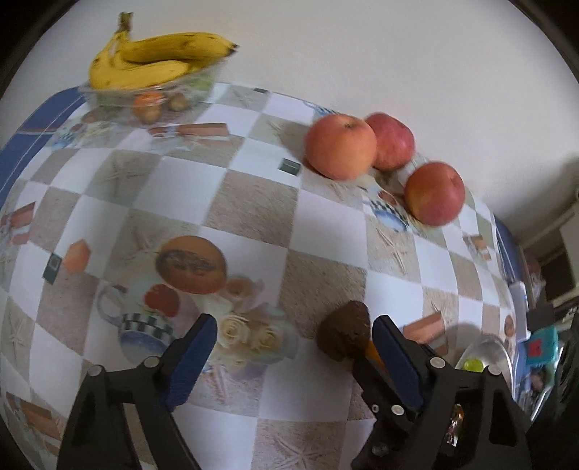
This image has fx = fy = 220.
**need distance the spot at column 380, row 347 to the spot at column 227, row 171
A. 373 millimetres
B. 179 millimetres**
B.

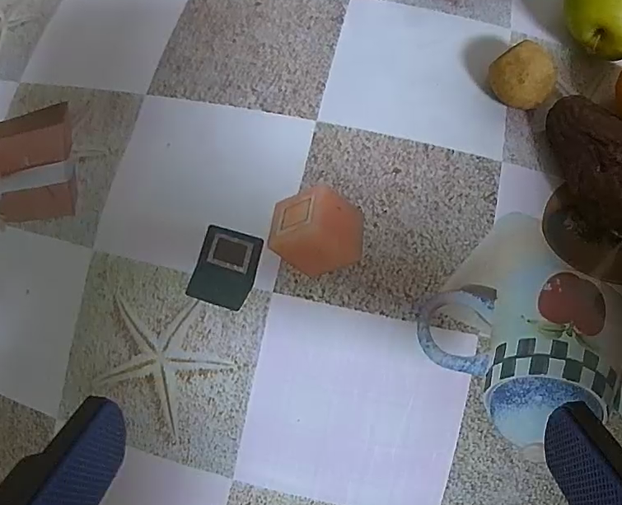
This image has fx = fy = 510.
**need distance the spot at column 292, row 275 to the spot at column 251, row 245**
17 millimetres

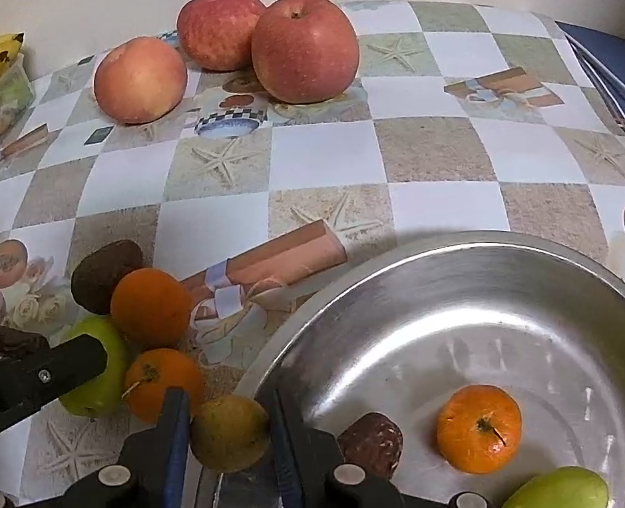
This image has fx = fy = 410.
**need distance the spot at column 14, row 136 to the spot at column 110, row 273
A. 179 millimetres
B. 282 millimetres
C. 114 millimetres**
B.

